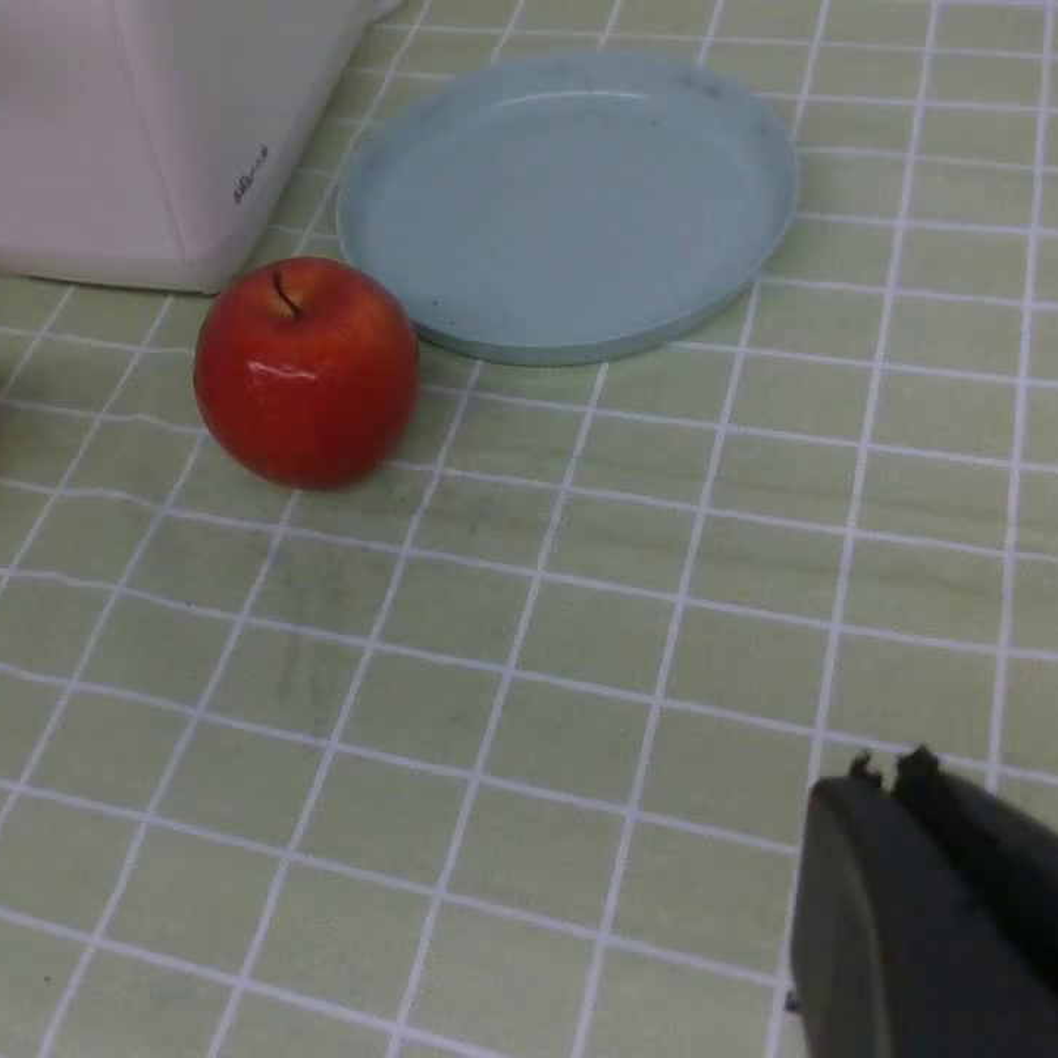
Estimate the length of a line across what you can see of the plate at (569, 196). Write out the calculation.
Actual span ≈ 18.4 cm
Opposite edges: (337, 208), (795, 208)
Span in pixels = 795 − 337 = 458 px
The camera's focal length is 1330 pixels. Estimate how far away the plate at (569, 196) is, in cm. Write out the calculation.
Depth = focal length × actual span ÷ span in pixels = 1330 × 18.4 ÷ 458 = 53.4 cm
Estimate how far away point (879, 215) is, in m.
0.52
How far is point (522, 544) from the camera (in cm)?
45.4
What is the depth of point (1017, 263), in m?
0.49
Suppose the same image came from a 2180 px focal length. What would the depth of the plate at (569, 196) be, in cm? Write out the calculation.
Depth = focal length × actual span ÷ span in pixels = 2180 × 18.4 ÷ 458 = 87.6 cm
